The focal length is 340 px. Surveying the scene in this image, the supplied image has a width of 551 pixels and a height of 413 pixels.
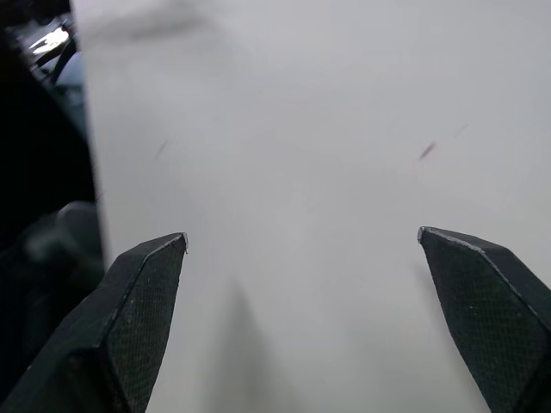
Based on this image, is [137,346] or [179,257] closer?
[137,346]

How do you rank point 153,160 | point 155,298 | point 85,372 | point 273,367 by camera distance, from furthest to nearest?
point 153,160 > point 273,367 > point 155,298 > point 85,372

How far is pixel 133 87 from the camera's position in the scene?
265 millimetres

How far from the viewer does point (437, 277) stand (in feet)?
0.30

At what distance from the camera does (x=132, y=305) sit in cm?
6.5

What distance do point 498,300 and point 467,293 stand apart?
0.035 feet

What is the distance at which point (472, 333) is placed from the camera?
0.247 feet

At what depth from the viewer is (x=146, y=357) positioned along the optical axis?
70 mm

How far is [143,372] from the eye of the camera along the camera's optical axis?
0.07 metres

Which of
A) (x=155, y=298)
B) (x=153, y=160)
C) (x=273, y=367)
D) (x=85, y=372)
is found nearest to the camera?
(x=85, y=372)

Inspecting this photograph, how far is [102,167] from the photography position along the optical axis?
213 millimetres

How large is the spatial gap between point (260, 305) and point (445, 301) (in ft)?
0.23

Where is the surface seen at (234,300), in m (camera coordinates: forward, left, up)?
(0.136, 0.016, -0.037)

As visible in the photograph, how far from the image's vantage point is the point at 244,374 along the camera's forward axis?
0.12 m

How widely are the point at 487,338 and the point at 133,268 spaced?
7.6 cm

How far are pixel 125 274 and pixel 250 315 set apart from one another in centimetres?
7.3

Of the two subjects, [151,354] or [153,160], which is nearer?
[151,354]

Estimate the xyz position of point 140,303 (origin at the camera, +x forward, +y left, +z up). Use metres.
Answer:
(0.069, 0.027, -0.019)

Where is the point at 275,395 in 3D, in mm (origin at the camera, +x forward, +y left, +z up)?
(116, 0, -65)

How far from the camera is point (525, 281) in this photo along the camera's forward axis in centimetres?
6.5

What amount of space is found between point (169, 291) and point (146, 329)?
0.054 ft

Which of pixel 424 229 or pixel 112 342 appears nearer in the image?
pixel 112 342
